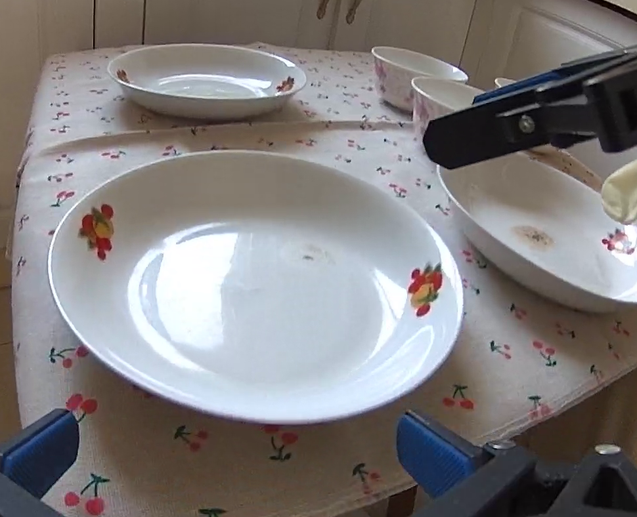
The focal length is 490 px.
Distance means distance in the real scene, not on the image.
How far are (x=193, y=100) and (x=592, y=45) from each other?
0.859 meters

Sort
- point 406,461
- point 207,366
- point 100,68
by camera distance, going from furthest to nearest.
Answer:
point 100,68, point 207,366, point 406,461

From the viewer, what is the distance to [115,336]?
0.595 ft

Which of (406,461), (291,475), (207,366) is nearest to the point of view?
(406,461)

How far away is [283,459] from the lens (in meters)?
0.162

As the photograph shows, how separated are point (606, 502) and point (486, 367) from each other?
14.3cm

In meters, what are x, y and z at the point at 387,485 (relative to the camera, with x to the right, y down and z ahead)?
(0.027, 0.080, 0.161)

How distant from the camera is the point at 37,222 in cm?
25.0

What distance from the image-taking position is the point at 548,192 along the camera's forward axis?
1.224 ft

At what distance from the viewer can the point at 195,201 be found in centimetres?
26.2

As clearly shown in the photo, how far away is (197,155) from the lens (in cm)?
26.8

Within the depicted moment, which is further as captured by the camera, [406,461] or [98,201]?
[98,201]

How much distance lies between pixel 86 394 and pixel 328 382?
9.5cm

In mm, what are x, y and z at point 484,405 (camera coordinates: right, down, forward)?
(75, 62, 201)

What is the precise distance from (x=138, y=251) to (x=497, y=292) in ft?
0.658

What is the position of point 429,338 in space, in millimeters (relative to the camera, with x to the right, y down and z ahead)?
(46, 32, 197)

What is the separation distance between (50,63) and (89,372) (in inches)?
18.82

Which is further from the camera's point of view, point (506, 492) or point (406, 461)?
point (406, 461)

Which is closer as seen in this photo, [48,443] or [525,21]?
[48,443]

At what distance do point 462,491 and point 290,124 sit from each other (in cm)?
36.8

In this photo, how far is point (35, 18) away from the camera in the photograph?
0.648 meters

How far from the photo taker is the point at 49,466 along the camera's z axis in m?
0.099

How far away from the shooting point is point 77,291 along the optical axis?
17.9cm
